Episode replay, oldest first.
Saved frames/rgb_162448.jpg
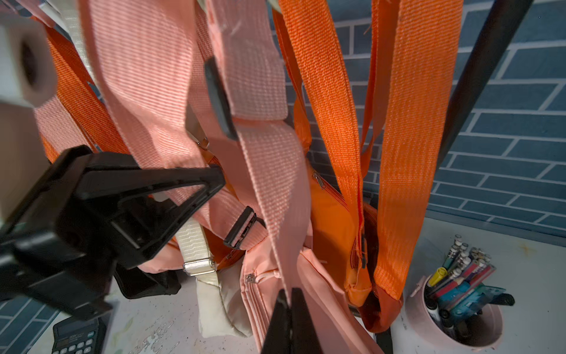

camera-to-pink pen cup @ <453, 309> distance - 296mm
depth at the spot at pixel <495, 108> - 289mm
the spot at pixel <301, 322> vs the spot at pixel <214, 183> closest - the spot at pixel <301, 322>
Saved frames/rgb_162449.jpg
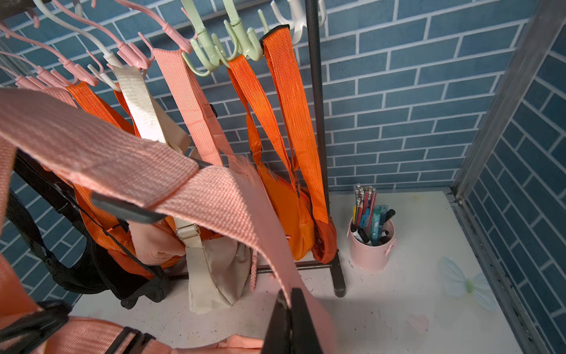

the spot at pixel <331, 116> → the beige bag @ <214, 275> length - 447mm
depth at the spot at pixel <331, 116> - 528mm
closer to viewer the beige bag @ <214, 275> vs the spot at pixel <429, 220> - the beige bag @ <214, 275>
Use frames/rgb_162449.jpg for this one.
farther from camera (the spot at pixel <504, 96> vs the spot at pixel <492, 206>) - the spot at pixel <492, 206>
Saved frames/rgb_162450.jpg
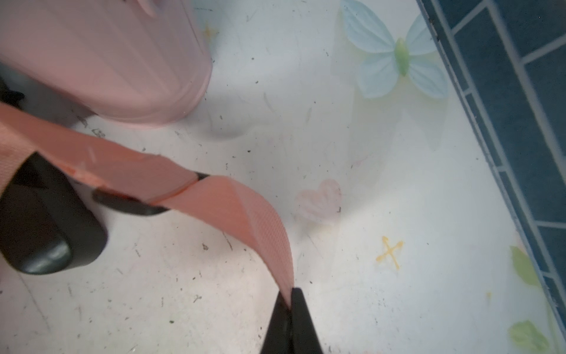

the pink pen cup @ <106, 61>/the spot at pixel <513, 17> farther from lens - the spot at pixel <513, 17>
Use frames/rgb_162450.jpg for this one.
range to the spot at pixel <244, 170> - 148mm
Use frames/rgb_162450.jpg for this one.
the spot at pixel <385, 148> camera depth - 168mm
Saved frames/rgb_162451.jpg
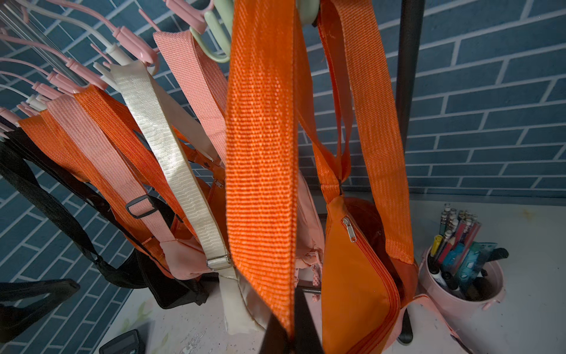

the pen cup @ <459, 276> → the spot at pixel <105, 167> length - 572mm
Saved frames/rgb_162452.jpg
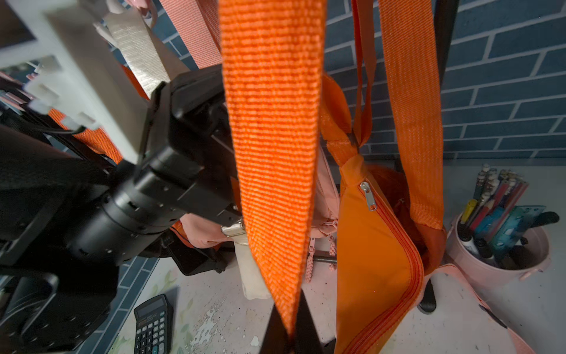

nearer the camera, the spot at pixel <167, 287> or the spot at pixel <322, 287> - the spot at pixel <322, 287>
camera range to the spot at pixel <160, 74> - 207mm
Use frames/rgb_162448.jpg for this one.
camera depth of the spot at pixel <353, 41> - 294mm
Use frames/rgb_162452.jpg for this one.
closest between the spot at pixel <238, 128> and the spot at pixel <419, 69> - the spot at pixel <238, 128>
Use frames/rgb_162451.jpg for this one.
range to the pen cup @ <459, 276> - 321mm
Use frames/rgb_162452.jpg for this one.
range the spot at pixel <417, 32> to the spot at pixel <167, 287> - 797mm
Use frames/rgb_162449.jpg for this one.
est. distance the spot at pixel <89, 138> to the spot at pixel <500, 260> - 753mm
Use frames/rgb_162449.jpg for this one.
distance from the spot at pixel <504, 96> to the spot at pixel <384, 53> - 262mm
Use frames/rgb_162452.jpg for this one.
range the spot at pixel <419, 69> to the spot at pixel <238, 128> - 166mm
